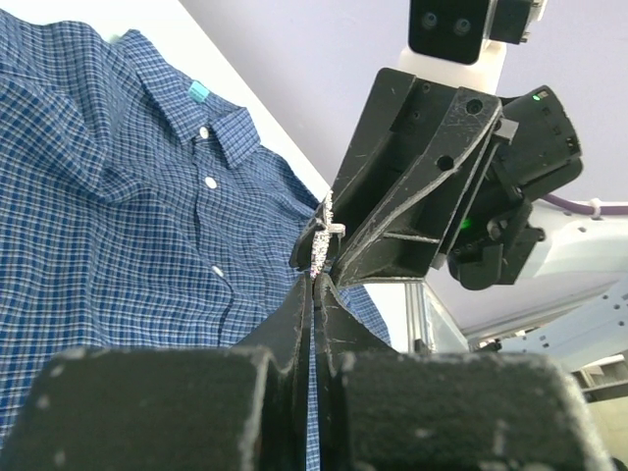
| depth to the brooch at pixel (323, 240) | 15.5 cm |
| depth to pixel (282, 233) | 46.8 cm |
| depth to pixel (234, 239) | 39.3 cm |
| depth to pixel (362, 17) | 55.2 cm |
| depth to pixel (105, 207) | 28.1 cm |
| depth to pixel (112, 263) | 27.1 cm |
